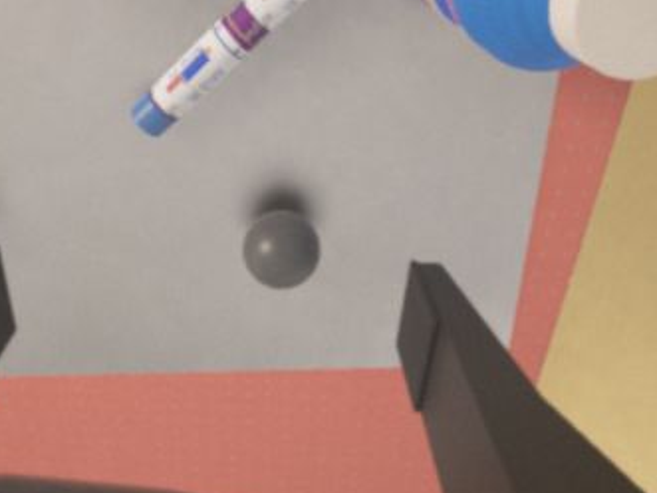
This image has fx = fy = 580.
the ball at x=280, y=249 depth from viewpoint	10.8 inches
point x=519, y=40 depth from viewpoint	6.0 inches
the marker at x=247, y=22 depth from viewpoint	9.3 inches
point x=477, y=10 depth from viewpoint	6.2 inches
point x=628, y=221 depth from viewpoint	54.8 inches
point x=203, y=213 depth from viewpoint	11.9 inches
